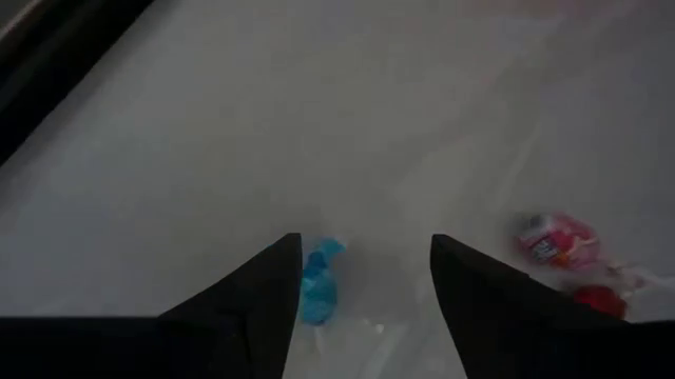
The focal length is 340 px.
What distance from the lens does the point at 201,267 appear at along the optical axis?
15.3 cm

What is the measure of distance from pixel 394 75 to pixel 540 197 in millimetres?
101

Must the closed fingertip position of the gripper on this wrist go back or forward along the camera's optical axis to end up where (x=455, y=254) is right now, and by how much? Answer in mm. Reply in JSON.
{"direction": "back", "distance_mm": 20}

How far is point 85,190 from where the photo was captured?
0.15m

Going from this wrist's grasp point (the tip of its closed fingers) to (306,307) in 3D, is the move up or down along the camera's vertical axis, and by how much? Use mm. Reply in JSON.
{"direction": "down", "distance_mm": 30}

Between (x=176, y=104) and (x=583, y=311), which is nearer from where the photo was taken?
(x=583, y=311)

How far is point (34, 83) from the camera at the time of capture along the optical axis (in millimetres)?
147

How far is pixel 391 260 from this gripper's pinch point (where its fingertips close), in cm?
6.0

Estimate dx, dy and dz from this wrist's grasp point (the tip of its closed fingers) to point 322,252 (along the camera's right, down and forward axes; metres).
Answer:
(-0.018, 0.008, 0.048)

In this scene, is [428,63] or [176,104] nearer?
[176,104]

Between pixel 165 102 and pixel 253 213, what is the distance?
68 mm

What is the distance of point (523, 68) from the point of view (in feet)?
0.63

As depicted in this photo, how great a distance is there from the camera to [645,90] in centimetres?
20.1

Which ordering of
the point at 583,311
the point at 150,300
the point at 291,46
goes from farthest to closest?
1. the point at 291,46
2. the point at 150,300
3. the point at 583,311

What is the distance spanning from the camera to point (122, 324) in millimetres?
35

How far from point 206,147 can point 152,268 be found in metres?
0.06

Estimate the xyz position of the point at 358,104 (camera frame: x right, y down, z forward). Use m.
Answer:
(0.009, -0.045, 0.175)

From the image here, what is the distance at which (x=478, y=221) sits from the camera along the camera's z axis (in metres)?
0.17

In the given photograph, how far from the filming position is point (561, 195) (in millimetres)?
183

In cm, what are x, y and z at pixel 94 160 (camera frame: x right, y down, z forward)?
(-11.1, -1.5, 15.3)

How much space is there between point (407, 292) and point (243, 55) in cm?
14.2

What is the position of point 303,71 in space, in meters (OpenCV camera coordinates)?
(-0.019, -0.062, 0.173)

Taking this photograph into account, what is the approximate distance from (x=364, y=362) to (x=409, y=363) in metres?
0.02

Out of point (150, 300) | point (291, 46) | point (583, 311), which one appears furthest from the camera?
point (291, 46)

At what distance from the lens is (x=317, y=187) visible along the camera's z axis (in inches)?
6.52

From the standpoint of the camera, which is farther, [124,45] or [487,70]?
[487,70]
